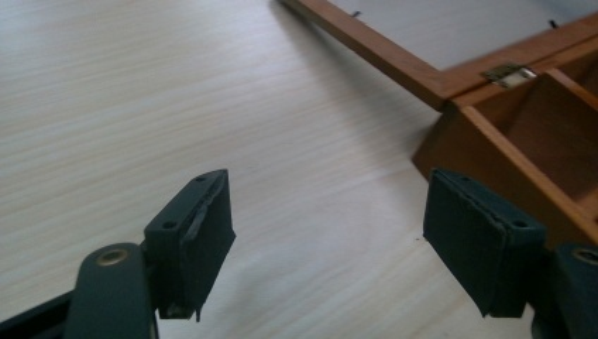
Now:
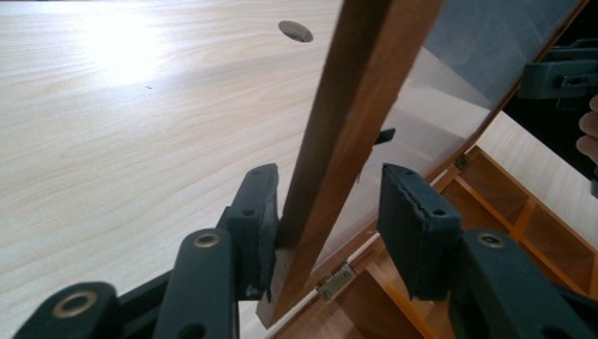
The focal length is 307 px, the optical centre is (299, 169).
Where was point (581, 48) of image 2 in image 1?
out of view
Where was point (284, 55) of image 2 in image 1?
out of view
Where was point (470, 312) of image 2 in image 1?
on the gripper
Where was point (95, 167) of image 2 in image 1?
[276, 30]
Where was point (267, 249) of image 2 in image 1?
on the gripper
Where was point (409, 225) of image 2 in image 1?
on the gripper
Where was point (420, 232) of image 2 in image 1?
on the gripper
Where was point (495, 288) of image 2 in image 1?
on the gripper
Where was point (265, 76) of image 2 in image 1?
out of view
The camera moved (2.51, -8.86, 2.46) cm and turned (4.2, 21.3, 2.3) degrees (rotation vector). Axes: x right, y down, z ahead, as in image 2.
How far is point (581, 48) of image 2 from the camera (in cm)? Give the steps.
Match in image 1: out of view, so can't triangulate
Estimated depth: about 24.5 cm
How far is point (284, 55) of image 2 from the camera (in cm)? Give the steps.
Match in image 1: out of view, so can't triangulate
Estimated depth: about 36.4 cm
